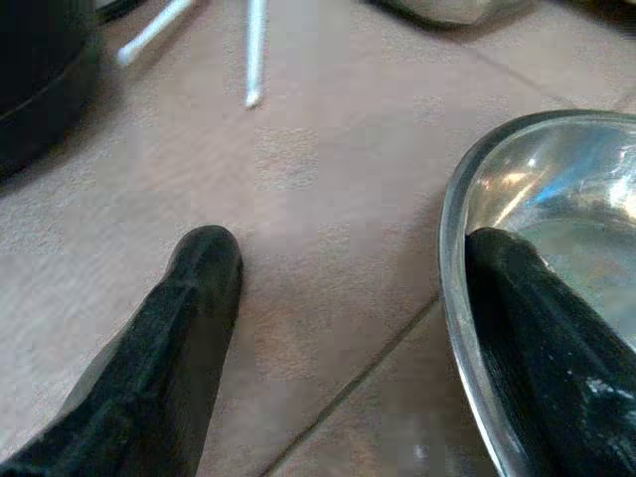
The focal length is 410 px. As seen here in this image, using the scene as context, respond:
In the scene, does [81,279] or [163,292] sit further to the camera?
[81,279]

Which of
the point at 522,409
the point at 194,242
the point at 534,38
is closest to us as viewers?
the point at 522,409

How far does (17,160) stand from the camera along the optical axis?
11.6cm

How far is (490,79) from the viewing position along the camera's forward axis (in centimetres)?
19.9

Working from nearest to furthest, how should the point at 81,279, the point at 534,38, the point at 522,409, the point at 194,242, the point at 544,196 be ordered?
the point at 522,409 → the point at 194,242 → the point at 81,279 → the point at 544,196 → the point at 534,38

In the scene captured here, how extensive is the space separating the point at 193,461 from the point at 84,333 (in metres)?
0.052

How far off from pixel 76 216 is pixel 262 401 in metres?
0.081

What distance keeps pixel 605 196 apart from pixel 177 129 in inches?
6.07

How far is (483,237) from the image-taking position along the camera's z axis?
9.4 centimetres

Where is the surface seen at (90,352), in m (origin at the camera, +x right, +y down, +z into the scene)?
(-0.057, 0.028, 0.100)

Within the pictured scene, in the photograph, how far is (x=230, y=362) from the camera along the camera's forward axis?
10.1 centimetres

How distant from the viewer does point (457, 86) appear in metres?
0.190

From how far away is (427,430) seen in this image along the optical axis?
0.098 metres

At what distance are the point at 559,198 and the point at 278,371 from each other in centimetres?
11.0

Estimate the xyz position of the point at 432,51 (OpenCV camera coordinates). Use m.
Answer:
(0.058, -0.097, 0.206)

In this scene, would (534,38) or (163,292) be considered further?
(534,38)

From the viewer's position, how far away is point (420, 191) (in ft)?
0.475

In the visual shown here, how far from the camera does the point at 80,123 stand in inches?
5.68

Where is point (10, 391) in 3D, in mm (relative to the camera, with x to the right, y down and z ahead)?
(-71, 35, 92)

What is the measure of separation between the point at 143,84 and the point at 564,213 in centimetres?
16.6

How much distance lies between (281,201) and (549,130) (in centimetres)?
8.7

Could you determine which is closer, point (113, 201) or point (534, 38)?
point (113, 201)

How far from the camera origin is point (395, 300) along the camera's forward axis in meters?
0.116
